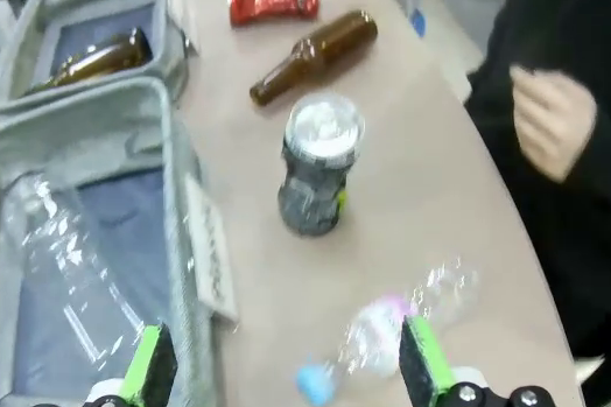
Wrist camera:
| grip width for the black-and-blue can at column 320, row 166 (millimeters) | 49 |
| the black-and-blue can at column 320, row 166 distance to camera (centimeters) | 29 |
